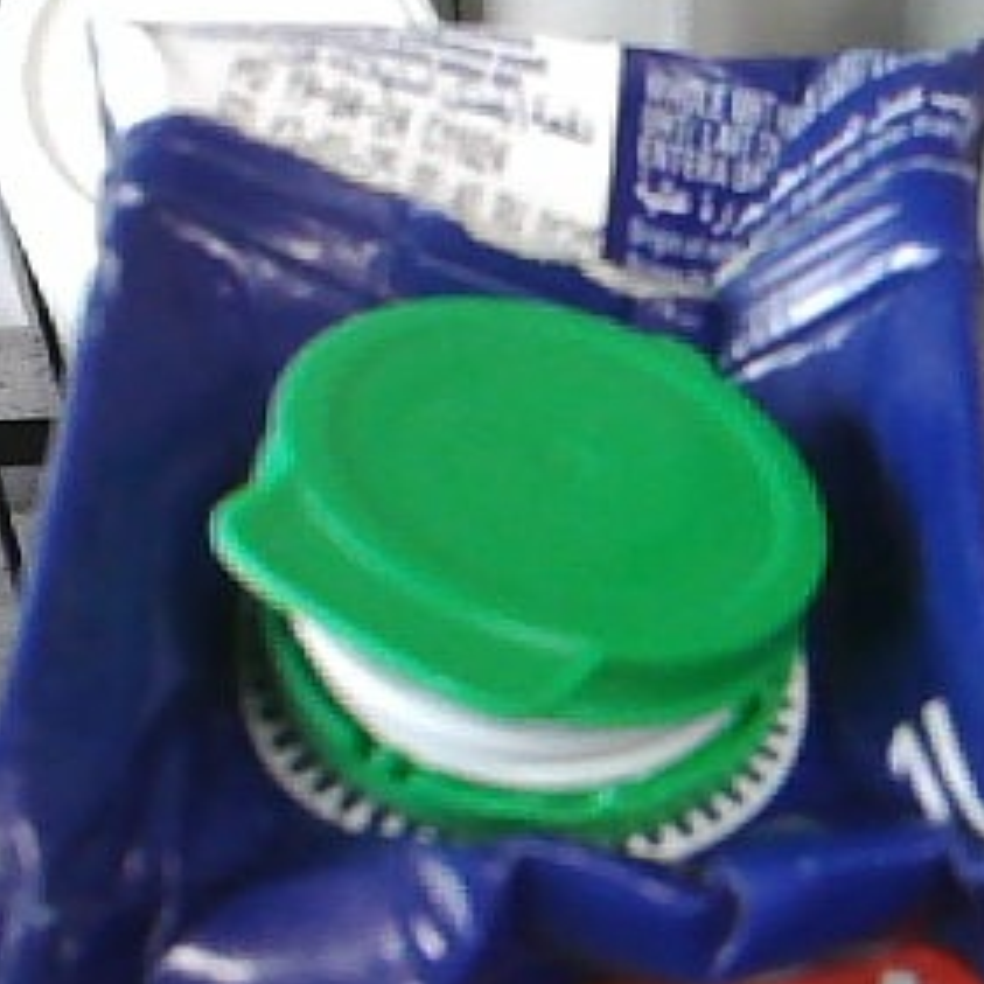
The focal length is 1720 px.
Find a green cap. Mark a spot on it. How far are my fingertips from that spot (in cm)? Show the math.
Where the fingertips would meet: pixel (603, 932), depth ≈ 11.6 cm
Green cap: pixel (520, 495), depth ≈ 8.1 cm
Forward = object depth - fingertip depth = 8.1 - 11.6 = -3.5 cm
Right of the fingertips ≈ -0.4 cm
Down from the fingertips ≈ -3.0 cm
Straight-line distance = √(forward² + right² + down²) = √((-3.5)² + (-0.4)² + (-3.0)²) = 4.6 cm
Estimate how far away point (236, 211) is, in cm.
9.4
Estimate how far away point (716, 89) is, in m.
0.104
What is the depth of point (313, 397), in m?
0.083
